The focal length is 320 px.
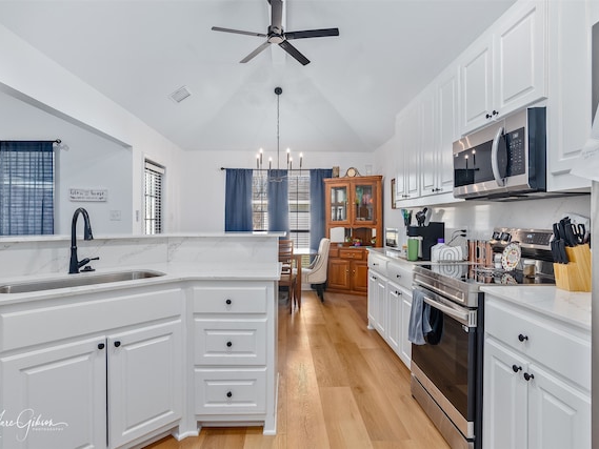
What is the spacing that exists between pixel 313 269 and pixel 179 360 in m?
3.18

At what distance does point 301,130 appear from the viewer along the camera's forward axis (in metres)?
5.10

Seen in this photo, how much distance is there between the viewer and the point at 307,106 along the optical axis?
4477 mm

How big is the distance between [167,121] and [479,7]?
12.0 feet

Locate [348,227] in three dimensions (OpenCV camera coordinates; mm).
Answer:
(836, 53, 5384)

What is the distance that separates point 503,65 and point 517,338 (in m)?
1.56

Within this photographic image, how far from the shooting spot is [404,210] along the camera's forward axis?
403 centimetres

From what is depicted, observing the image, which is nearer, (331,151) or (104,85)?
(104,85)

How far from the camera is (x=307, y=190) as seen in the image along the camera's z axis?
18.9 feet

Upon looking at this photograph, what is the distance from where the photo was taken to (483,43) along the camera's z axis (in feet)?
6.93

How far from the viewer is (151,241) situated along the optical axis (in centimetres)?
228

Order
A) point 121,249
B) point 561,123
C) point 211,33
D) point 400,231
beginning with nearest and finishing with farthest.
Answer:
1. point 561,123
2. point 121,249
3. point 211,33
4. point 400,231

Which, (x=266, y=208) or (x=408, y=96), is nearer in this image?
(x=408, y=96)

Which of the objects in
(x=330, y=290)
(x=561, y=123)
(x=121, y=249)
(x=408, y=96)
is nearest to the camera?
(x=561, y=123)

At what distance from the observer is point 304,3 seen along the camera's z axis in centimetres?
259

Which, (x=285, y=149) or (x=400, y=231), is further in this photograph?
(x=285, y=149)

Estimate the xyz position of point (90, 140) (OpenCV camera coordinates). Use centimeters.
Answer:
(-254, -102, 386)

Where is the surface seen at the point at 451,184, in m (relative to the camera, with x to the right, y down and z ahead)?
(1.17, -0.31, 2.47)

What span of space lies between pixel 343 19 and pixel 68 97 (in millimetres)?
2406

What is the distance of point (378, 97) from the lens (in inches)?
146

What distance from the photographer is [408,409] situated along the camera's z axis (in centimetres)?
209

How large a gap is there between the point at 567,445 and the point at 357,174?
4.70 meters

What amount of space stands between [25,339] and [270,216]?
4396 millimetres
